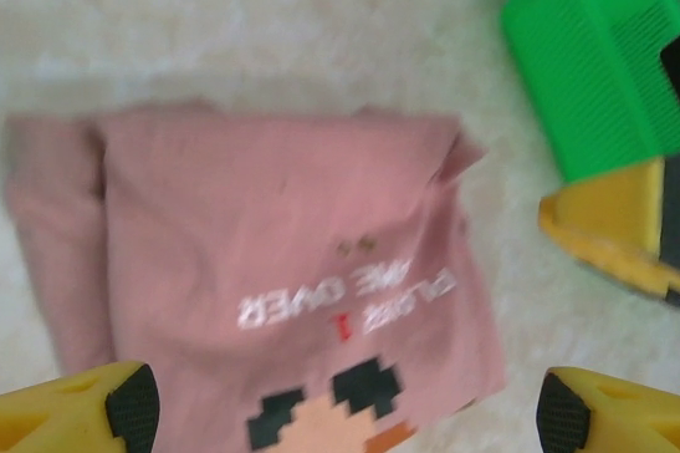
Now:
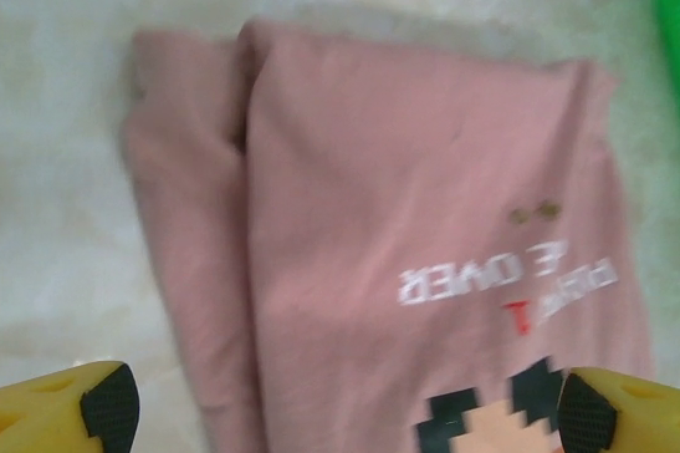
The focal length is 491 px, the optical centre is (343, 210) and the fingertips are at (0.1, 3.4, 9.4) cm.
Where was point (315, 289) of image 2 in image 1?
[163, 317]
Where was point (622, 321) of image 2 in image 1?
[461, 322]
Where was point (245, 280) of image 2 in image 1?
[105, 309]
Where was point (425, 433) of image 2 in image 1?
[255, 424]
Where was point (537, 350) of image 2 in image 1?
[362, 352]
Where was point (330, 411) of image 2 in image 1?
[169, 410]
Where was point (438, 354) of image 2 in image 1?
[271, 362]
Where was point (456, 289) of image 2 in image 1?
[290, 309]
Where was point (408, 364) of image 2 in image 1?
[243, 371]
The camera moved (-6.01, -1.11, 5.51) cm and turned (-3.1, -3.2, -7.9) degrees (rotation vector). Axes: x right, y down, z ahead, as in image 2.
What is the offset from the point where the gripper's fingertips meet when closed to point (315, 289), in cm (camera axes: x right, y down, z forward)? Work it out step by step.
Same point in image 1: (163, 317)
Lens distortion: small
Without the rotation = (163, 317) rotated by (3.1, 3.2, 7.9) degrees = (184, 265)
Shift in x = 184 − 315 = -131 px
Pixels from centre = 184 − 343 = -159 px
Depth = (focal length × move right − pixels from centre × move ahead) ÷ shift = (491 × (-6.01) − (-159) × 5.51) ÷ (-131) = (-2950.91 − (-876.09)) ÷ (-131) = -2074.82 ÷ (-131) = 15.8 cm
Right of the camera = (x − centre x) × depth ÷ focal length = (315 − 343) × 15.8 ÷ 491 = -0.9 cm
Down from the camera = (y − centre y) × depth ÷ focal length = (289 − 210) × 15.8 ÷ 491 = 2.5 cm
Offset = (right, down, depth) − fingertips = (-0.9, 2.5, 15.8) − (0.1, 3.4, 9.4) = (-1.0, -0.9, 6.4) cm
Between the fingers? no
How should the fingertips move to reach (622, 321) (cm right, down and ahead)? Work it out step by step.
Same point in image 1: (461, 322)
Lens distortion: small
Without the rotation = (461, 322) rotated by (3.1, 3.2, 7.9) degrees = (474, 313)
Shift in x = 474 − 622 = -148 px
Pixels from centre = 474 − 343 = 131 px
Depth = (focal length × move right − pixels from centre × move ahead) ÷ shift = (491 × (-6.01) − 131 × 5.51) ÷ (-148) = (-2950.91 − 721.81) ÷ (-148) = -3672.72 ÷ (-148) = 24.8 cm
Right of the camera ≈ 14.3 cm
Down from the camera ≈ 5.7 cm
Offset = (right, down, depth) − fingertips = (14.3, 5.7, 24.8) − (0.1, 3.4, 9.4) = (14.2, 2.3, 15.4) cm
Between the fingers? no
